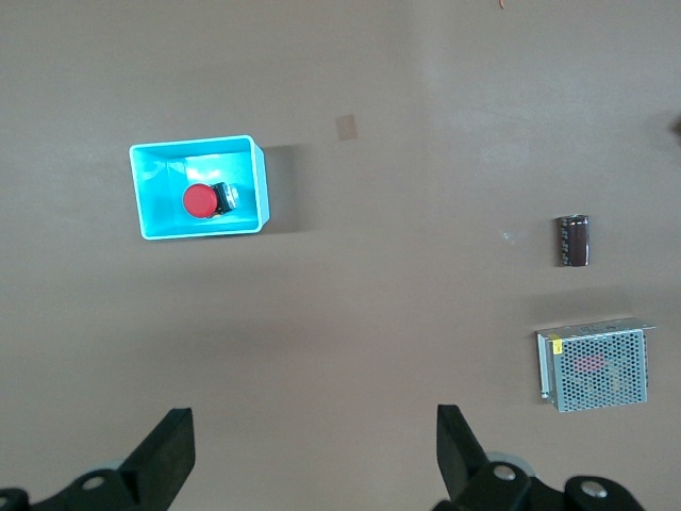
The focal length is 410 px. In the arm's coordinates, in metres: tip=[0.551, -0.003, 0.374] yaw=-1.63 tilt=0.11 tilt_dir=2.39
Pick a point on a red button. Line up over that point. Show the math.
Red button: pixel (199, 199)
Going straight down, the gripper lands at: (356, 256)
Offset right in the picture ≈ -0.172 m
Offset up in the picture ≈ 0.080 m
Picture right, in the arm's axes = (cos(yaw), sin(yaw)) = (cos(-1.63), sin(-1.63)) = (-0.059, -0.998)
Picture up, in the arm's axes = (-sin(yaw), cos(yaw)) = (0.998, -0.059)
Move = offset right × picture right + offset up × picture up = -0.172 × (-0.059, -0.998) + 0.080 × (0.998, -0.059) = (0.090, 0.167) m
New position = tip + move = (0.551, -0.003) + (0.090, 0.167) = (0.641, 0.164) m
Length of the move = √(0.090² + 0.167²) = 0.190 m
Lined up before the move (within 0.02 m)? 0.190 ≥ 0.02, so no
